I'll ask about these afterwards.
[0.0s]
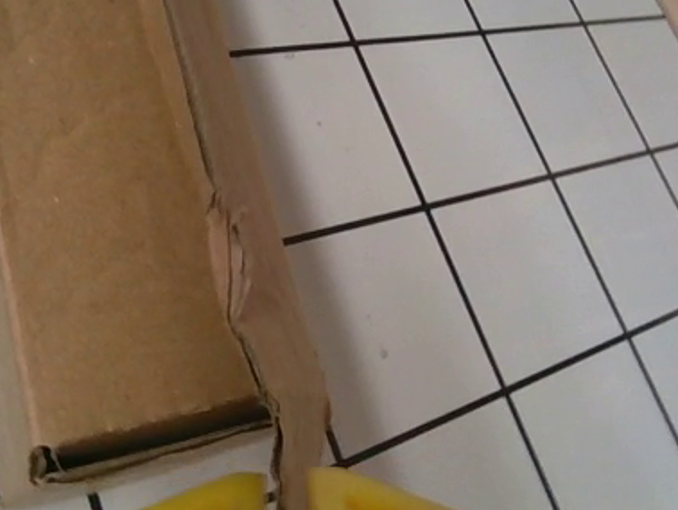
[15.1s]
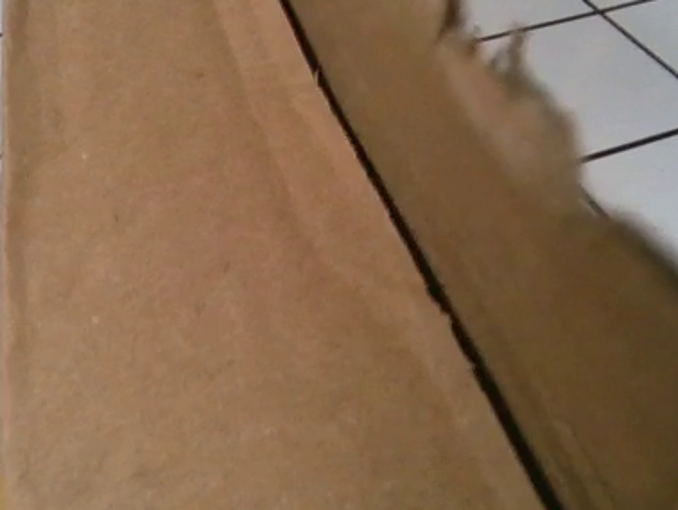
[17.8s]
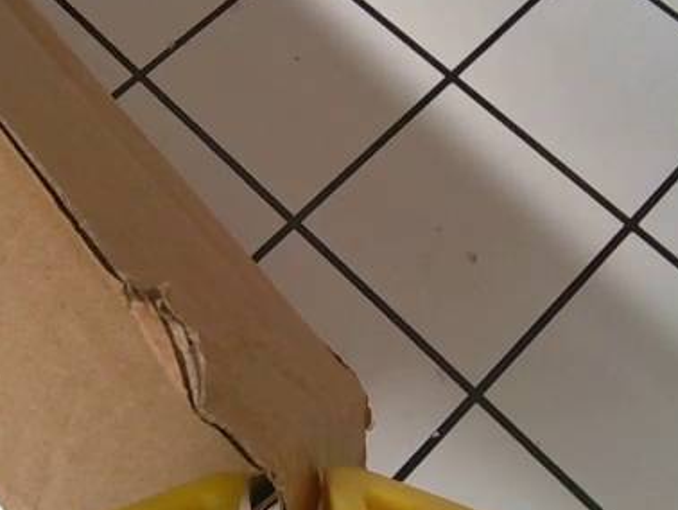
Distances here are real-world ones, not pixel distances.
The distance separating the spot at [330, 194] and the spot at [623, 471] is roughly 0.155 m.
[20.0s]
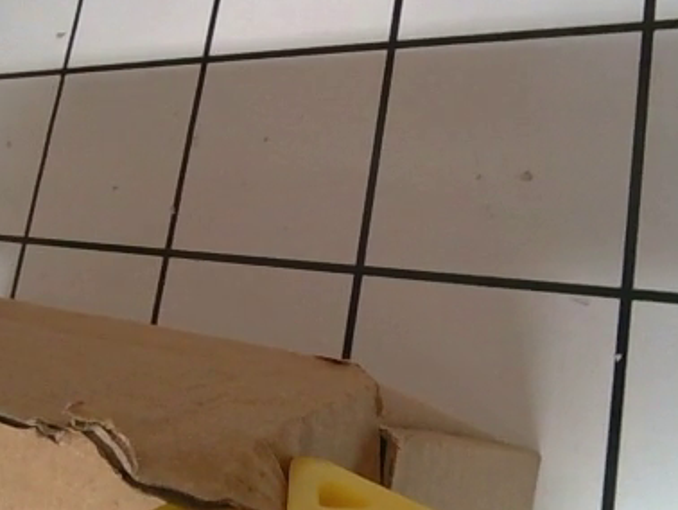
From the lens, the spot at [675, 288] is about 0.247 m away.
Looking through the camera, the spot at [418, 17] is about 0.308 m away.
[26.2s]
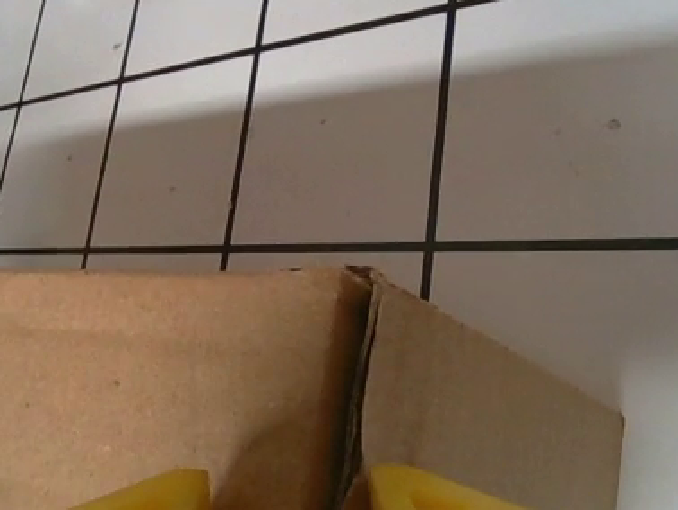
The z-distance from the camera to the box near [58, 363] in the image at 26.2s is 0.118 m.
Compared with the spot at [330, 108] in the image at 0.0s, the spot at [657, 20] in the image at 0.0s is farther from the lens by 0.183 m.
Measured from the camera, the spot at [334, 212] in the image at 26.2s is 0.294 m away.
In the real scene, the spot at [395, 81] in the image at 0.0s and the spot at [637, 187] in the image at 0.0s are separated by 0.180 m, point to point.
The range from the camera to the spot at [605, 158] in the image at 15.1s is 0.342 m.
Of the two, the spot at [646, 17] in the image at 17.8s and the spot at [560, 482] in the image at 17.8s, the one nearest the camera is the spot at [560, 482] in the image at 17.8s.
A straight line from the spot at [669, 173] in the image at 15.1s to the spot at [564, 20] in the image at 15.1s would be 0.124 m long.
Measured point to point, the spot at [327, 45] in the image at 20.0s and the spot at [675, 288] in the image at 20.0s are 0.176 m apart.
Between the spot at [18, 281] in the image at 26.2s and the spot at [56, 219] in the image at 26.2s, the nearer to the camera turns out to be the spot at [18, 281] in the image at 26.2s.
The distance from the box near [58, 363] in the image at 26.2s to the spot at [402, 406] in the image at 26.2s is 0.059 m.
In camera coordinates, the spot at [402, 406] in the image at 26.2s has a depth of 0.104 m.
